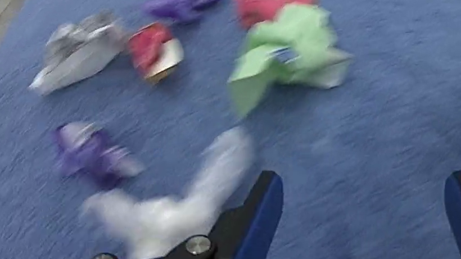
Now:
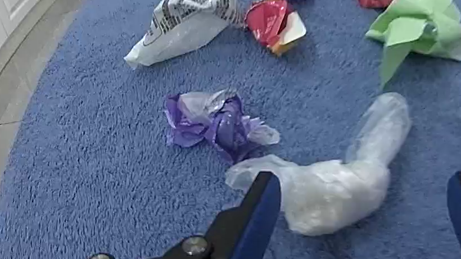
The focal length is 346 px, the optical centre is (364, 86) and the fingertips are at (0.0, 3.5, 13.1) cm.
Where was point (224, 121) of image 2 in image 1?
[88, 155]
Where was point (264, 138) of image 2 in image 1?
[126, 169]
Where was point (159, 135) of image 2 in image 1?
[54, 160]
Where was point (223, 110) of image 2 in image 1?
[87, 144]
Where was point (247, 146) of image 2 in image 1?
[111, 177]
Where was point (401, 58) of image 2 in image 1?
[261, 88]
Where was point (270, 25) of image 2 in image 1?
[146, 55]
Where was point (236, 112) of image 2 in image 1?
[99, 146]
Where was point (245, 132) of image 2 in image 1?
[106, 165]
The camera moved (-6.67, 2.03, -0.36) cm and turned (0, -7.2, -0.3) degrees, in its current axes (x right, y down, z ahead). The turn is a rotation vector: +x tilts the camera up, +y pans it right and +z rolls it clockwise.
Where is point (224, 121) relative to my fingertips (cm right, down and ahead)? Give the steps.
Same point in image 1: (88, 155)
Lens distortion: too large to triangulate
Depth ≈ 17.2 cm
Right of the camera ≈ -7.4 cm
Down from the camera ≈ 1.9 cm
Offset = (right, down, depth) - fingertips = (-7.4, 1.9, 17.2) - (0.0, 3.5, 13.1) = (-7.4, -1.6, 4.1) cm
If I closed now, would that point be between the fingertips? no
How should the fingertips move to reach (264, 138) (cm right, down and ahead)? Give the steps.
Same point in image 1: (126, 169)
Lens distortion: too large to triangulate
Depth ≈ 19.1 cm
Right of the camera ≈ -5.7 cm
Down from the camera ≈ 3.0 cm
Offset = (right, down, depth) - fingertips = (-5.7, 3.0, 19.1) - (0.0, 3.5, 13.1) = (-5.7, -0.5, 6.0) cm
If I closed now, would that point be between the fingertips? no
